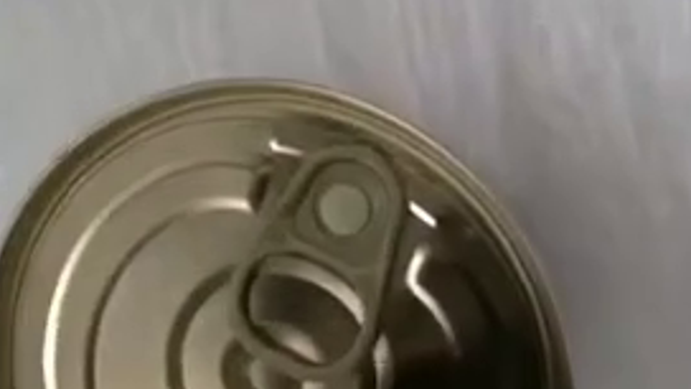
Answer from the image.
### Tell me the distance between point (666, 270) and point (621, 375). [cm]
2.1cm

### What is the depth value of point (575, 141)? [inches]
5.7in

